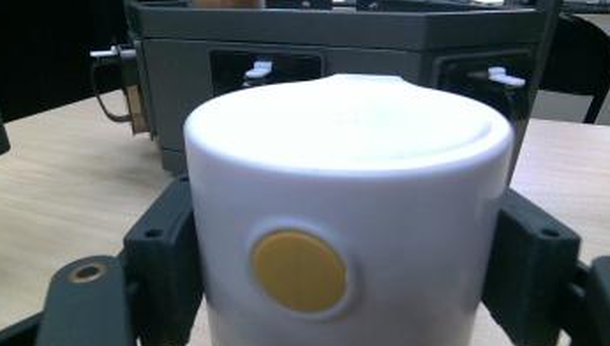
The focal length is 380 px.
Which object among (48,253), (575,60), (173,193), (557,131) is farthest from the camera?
(575,60)

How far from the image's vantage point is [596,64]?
0.772 meters

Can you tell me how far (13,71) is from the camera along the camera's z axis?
1.335 metres

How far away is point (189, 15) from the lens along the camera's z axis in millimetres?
270

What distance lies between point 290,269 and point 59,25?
1790 mm

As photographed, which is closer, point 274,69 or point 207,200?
point 207,200

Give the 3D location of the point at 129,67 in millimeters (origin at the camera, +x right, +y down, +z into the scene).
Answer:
(-152, -91, 328)

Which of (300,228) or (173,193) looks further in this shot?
(173,193)

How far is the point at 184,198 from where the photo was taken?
0.084 meters

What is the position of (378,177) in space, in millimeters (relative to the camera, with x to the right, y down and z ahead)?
(10, 1, 55)

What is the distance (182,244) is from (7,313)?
19.4 cm

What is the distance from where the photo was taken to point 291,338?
0.224 ft

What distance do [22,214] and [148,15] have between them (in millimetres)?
179

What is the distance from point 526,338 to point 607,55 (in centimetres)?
91.5

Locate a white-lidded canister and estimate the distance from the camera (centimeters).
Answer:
(348,249), 5.9 centimeters

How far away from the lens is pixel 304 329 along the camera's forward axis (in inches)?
2.63

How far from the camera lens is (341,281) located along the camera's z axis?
61 millimetres

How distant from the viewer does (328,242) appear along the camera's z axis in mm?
59
